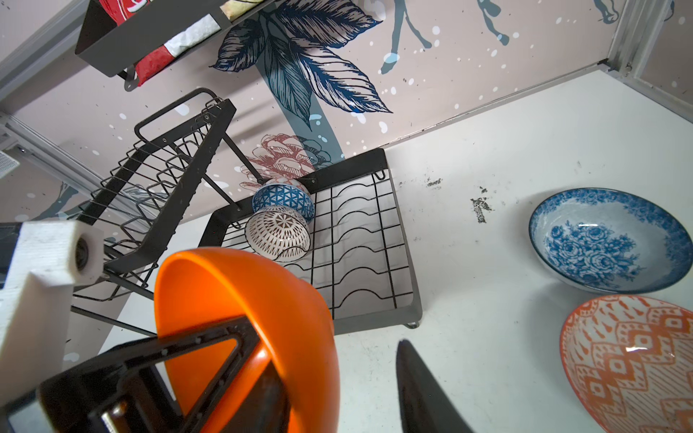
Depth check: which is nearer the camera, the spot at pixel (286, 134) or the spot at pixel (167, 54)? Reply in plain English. Going with the spot at pixel (167, 54).
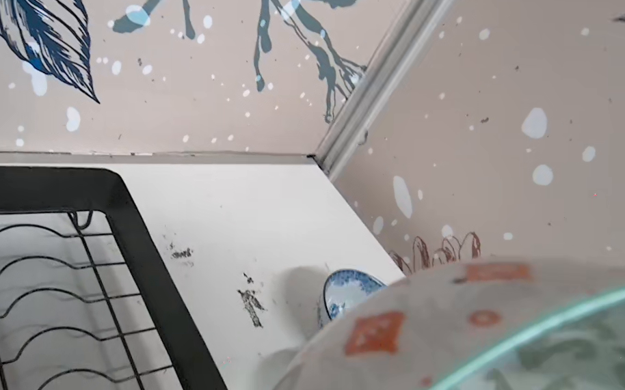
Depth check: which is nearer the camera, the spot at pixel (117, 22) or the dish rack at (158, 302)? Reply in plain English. Going with the dish rack at (158, 302).
